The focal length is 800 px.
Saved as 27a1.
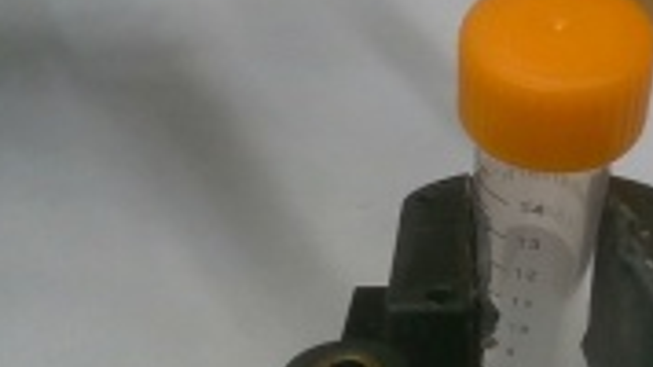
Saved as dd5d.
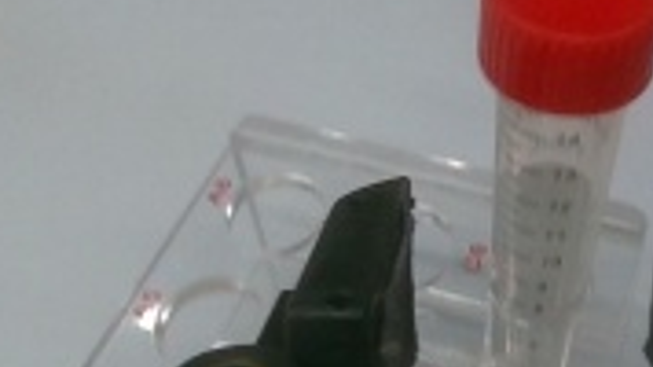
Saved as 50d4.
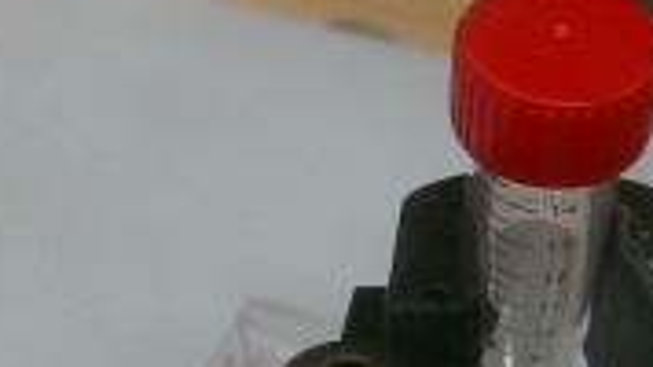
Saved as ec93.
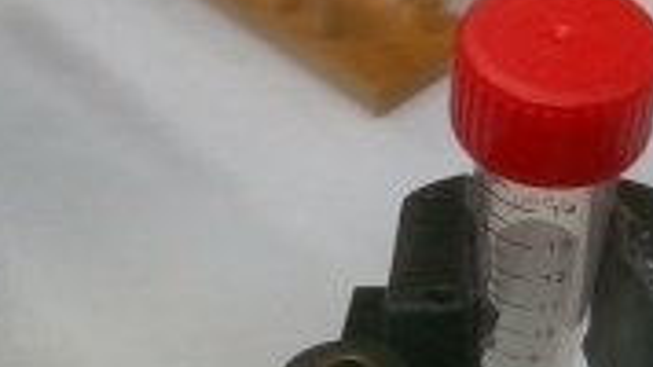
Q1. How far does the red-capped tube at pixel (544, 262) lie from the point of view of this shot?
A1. 80 mm

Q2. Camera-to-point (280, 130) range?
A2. 341 mm

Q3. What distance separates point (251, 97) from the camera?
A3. 358 mm

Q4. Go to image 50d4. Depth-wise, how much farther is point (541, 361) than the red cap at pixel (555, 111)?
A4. 35 mm

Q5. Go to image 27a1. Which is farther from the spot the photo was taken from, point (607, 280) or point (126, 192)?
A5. point (126, 192)

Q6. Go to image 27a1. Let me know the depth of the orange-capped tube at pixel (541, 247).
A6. 78 mm

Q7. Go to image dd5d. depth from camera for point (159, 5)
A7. 301 mm

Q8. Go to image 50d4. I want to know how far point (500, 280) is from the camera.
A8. 85 mm

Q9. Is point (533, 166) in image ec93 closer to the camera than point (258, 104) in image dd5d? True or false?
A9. true

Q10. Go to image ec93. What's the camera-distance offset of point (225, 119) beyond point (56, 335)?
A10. 73 mm

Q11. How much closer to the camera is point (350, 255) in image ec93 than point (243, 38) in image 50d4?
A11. 87 mm

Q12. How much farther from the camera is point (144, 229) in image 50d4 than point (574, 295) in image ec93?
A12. 210 mm

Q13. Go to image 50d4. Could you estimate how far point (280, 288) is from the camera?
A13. 272 mm

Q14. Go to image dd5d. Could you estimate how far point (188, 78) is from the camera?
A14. 274 mm

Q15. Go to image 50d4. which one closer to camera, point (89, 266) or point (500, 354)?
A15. point (500, 354)

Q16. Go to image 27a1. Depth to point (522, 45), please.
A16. 63 mm

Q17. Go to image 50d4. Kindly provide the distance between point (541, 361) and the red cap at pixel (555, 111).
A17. 45 mm

